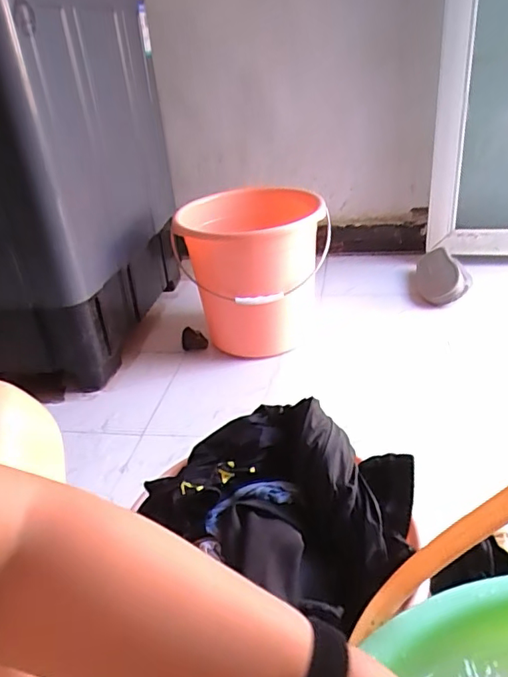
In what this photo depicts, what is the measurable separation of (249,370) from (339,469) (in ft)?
1.935

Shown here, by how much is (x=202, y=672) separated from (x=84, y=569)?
69mm

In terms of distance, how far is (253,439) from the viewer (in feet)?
2.116

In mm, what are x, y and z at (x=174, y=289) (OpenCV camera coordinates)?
(-249, -153, 1662)

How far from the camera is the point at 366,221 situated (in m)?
1.540

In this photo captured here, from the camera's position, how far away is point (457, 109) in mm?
1133

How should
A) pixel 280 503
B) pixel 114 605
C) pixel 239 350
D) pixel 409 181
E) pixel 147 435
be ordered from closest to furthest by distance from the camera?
pixel 114 605
pixel 280 503
pixel 147 435
pixel 239 350
pixel 409 181

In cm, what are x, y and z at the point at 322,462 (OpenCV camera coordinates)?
(7.9, 14.3, 61.2)

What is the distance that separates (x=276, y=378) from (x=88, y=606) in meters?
0.931

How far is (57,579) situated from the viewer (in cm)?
21.3

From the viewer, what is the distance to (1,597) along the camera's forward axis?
20.8cm

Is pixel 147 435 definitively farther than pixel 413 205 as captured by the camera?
No

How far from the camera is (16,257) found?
3.825 ft

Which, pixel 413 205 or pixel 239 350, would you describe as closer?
pixel 239 350

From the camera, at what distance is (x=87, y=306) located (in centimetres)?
107.7

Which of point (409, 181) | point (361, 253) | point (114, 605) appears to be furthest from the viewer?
point (361, 253)

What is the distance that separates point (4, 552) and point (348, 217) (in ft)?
4.750

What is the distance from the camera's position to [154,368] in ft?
4.059

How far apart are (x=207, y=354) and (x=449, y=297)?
0.590 m

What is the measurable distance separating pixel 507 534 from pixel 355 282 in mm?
823

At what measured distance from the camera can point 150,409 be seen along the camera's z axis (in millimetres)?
1105

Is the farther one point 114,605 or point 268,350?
point 268,350

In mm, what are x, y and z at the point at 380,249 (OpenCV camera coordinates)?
(375, -266, 1578)
